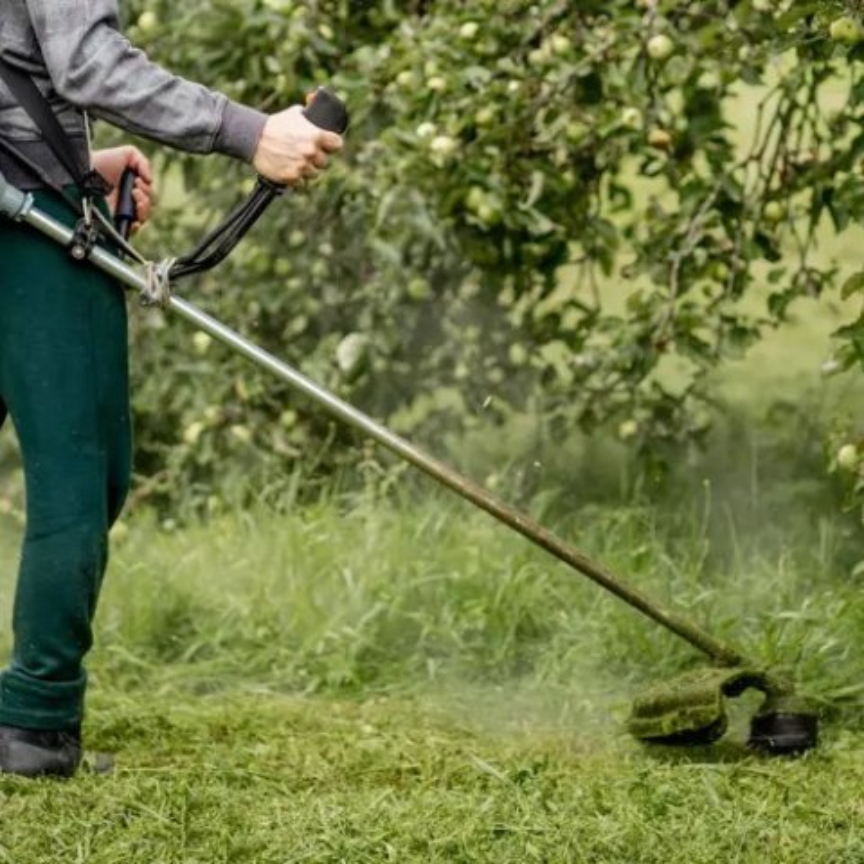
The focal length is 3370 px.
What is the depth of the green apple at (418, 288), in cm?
812.5
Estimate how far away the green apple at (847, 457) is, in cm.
609.2
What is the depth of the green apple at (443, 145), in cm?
715.5
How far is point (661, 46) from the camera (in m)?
6.852
